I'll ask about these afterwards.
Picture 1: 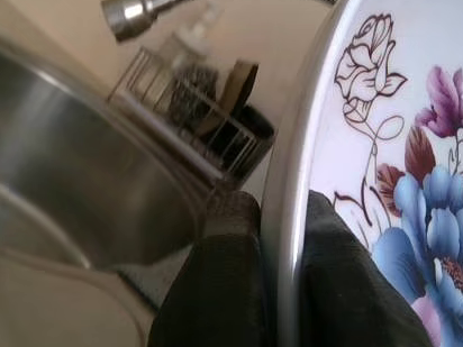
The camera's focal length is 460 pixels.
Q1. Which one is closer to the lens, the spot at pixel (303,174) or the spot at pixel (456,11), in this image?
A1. the spot at pixel (303,174)

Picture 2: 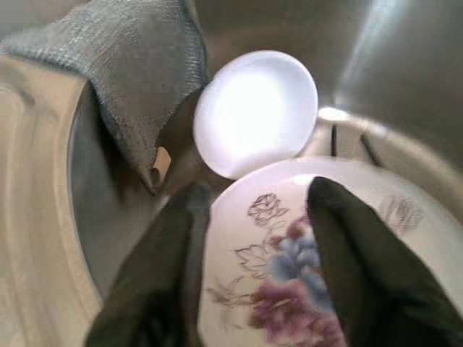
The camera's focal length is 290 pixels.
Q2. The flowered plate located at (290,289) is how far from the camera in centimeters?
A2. roughly 18.4 cm

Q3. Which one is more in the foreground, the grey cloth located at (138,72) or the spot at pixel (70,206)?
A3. the spot at pixel (70,206)

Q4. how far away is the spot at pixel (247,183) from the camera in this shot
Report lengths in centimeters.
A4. roughly 24.2 cm

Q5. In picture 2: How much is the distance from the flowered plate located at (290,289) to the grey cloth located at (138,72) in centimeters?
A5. roughly 16.9 cm

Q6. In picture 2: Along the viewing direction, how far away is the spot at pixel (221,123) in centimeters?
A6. roughly 27.4 cm

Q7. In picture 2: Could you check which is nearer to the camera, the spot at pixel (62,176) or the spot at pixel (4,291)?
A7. the spot at pixel (4,291)

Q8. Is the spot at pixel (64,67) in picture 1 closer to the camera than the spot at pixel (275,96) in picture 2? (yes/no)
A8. no

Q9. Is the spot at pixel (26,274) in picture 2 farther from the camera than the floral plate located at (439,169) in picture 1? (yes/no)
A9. no

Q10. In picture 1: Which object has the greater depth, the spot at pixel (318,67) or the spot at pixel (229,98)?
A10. the spot at pixel (229,98)

